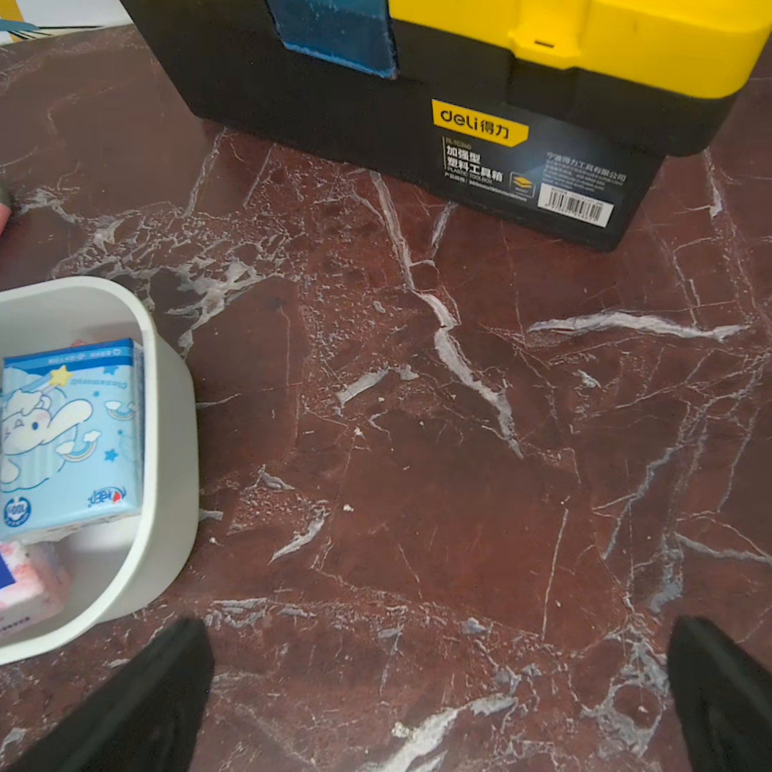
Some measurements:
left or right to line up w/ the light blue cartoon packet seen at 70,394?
left
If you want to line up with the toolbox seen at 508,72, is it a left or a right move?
right
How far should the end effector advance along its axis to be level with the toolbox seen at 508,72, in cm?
18.0 centimeters
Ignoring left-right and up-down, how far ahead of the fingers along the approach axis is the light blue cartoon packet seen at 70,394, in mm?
122 millimeters
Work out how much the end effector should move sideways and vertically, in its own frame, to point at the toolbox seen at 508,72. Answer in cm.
2.9 centimeters right, 9.9 centimeters up
